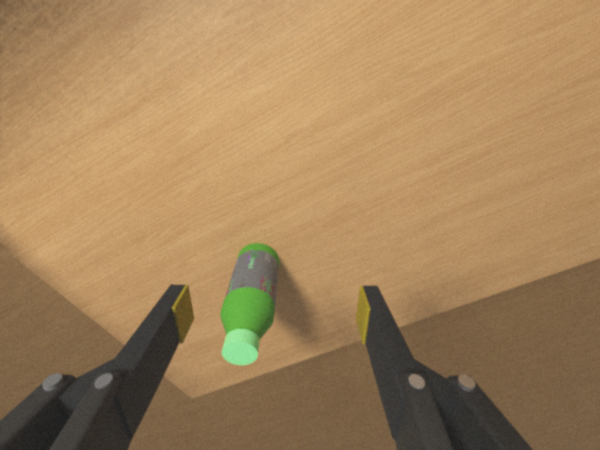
Please say distance from gripper finger tip until the bottle located at column 249, row 302.
130 millimeters.

can u tell if the spot at pixel column 472, row 144 is left or right of gripper
Right.

Shift the hand to face the spot at pixel column 503, row 151: how much over and up or down?
Right: 222 millimeters, up: 40 millimeters.

left shift needed to align gripper with the spot at pixel column 25, row 131? Return a boolean.
True

How far past the fingertips, in the pointing direction, is the spot at pixel column 472, row 144?
182 millimeters.

I need the approach-axis distance from the fingertips to the spot at pixel column 25, row 131.
181 millimeters.

For the spot at pixel column 25, row 131, give the up-or-down offset from the gripper's boresight in the wrist image.
Up: 60 millimeters.

What forward advance puts the fingertips level with the spot at pixel column 503, row 151?
183 millimeters.

